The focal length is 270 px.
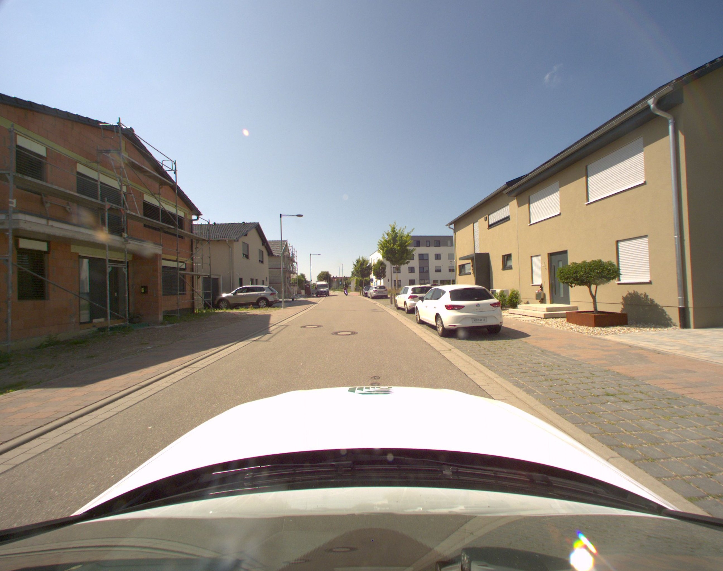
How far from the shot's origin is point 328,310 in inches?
670

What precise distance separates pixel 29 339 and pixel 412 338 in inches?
417

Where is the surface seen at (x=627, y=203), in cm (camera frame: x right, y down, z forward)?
(807, -247, 838)

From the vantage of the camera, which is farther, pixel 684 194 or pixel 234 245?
pixel 234 245

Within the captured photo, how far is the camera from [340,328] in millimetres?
9850

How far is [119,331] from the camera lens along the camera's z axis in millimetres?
9119

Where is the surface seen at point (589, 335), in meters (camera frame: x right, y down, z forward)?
(5.64, 1.28, 6.84)

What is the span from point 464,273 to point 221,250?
751 inches

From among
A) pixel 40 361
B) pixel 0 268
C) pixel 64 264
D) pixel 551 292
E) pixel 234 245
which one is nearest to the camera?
pixel 40 361

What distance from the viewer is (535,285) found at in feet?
41.7

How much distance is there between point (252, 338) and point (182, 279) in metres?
7.42

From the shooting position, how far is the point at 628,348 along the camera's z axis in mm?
5485

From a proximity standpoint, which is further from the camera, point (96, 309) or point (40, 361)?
point (96, 309)

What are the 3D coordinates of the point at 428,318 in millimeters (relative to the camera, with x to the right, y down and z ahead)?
(2037, 1124, 8978)

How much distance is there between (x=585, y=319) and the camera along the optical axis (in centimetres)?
798

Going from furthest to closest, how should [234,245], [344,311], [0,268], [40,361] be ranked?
[234,245]
[344,311]
[0,268]
[40,361]

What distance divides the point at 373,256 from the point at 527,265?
5842 cm

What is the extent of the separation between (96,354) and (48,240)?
4.25m

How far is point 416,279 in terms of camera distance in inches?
2395

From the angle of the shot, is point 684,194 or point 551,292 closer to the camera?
point 684,194

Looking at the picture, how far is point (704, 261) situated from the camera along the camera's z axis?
6.95m

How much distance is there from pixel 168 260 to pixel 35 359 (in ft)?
25.8

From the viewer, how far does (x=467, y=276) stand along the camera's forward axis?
20193mm
